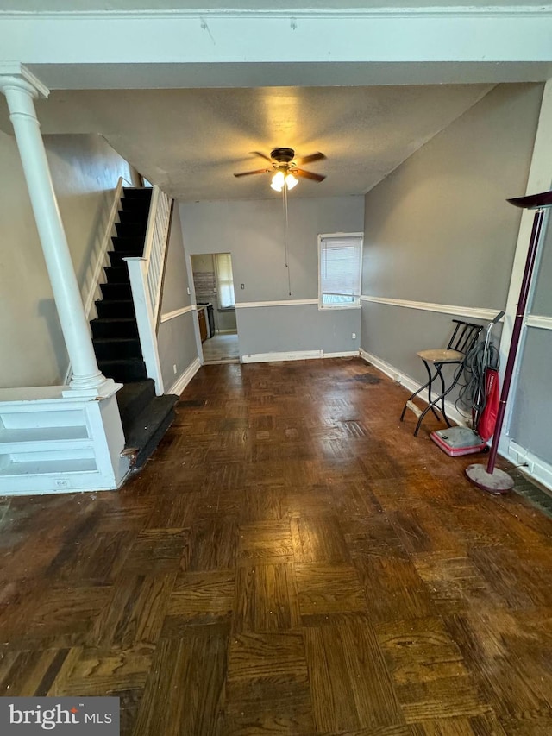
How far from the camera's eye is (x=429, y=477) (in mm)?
1958

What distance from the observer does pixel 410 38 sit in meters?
1.41

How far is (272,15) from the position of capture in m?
1.34

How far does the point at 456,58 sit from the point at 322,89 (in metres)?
0.84

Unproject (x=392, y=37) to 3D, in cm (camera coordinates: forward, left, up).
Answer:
(140, -57, 161)

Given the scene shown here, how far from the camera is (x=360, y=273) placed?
4891 millimetres

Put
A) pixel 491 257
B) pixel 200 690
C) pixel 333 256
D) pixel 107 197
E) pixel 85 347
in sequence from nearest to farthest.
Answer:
pixel 200 690 → pixel 85 347 → pixel 491 257 → pixel 107 197 → pixel 333 256

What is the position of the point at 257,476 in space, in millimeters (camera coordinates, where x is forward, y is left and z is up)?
(2045, 132, -771)

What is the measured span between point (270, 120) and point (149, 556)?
3086 millimetres

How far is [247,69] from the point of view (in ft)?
4.72

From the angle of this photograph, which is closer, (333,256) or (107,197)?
(107,197)

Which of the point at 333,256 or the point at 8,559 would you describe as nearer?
the point at 8,559

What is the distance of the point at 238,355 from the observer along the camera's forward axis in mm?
5543

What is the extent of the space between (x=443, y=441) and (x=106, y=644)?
232 cm

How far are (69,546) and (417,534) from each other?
1863 mm

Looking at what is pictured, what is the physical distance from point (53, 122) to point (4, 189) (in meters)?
0.63

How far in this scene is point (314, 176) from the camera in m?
2.96

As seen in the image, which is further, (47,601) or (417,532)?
(417,532)

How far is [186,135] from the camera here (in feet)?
8.07

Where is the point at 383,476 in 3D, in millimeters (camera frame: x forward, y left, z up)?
(1989, -741, -750)

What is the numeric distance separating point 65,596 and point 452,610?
5.47ft

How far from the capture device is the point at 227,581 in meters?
1.32

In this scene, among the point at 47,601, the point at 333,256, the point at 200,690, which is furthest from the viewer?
the point at 333,256
